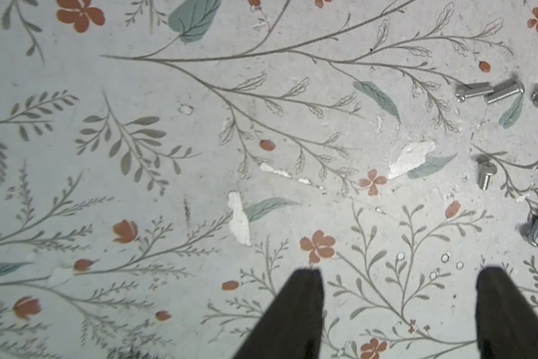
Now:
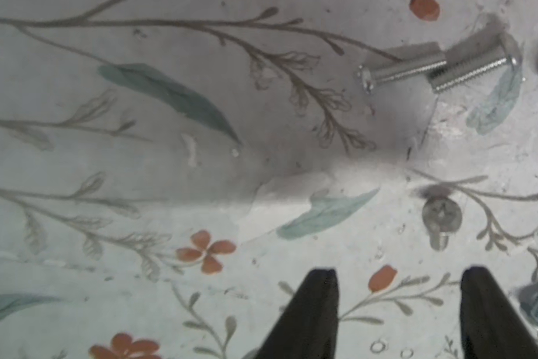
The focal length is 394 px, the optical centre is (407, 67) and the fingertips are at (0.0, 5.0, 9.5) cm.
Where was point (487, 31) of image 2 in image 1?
[510, 79]
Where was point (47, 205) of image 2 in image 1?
[311, 147]
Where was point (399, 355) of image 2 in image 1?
[455, 266]
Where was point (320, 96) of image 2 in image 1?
[438, 103]
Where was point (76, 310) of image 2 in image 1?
[302, 212]
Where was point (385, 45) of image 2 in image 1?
[467, 82]
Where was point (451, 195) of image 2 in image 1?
[489, 161]
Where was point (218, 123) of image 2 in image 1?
[394, 112]
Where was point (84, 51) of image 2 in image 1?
[350, 74]
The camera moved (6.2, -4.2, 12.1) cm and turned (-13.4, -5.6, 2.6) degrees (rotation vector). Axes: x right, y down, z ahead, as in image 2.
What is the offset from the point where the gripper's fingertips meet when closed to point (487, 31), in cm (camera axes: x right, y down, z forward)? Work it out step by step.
Same point in image 1: (510, 79)
Lens distortion: small
Corrected for the turn = (510, 79) rotated by (13.4, 5.6, -2.6) degrees = (554, -21)
Disparity in x = 554 − 487 = 67 px
Pixels from centre = 554 − 407 = 147 px
Depth = (focal length × move right − pixels from centre × move ahead) / disparity = (394 × 6.2 − 147 × 12.1) / 67 = (2442.8 − 1778.7) / 67 = 664.1 / 67 = 9.9 cm
Right of the camera = (x − centre x) × depth / focal length = (487 − 407) × 9.9 / 394 = 2.0 cm
Down from the camera = (y − centre y) × depth / focal length = (31 − 67) × 9.9 / 394 = -0.9 cm
From the fingertips = (right, down, depth) − fingertips = (2.0, -0.9, 9.9) − (0.0, 5.0, 9.5) = (2.0, -5.9, 0.4) cm
Between the fingers? no
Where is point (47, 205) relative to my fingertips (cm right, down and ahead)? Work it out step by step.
Same point in image 1: (311, 147)
Lens distortion: small
Corrected for the turn = (311, 147) rotated by (13.4, 5.6, -2.6) degrees = (354, 56)
Disparity in x = 354 − 47 = 307 px
Pixels from centre = 354 − 407 = -53 px
Depth = (focal length × move right − pixels from centre × move ahead) / disparity = (394 × 6.2 − (-53) × 12.1) / 307 = (2442.8 − (-641.3)) / 307 = 3084.1 / 307 = 10.0 cm
Right of the camera ≈ -9.1 cm
Down from the camera ≈ 3.3 cm
From the fingertips = (right, down, depth) − fingertips = (-9.1, 3.3, 10.0) − (0.0, 5.0, 9.5) = (-9.1, -1.7, 0.5) cm
Between the fingers? no
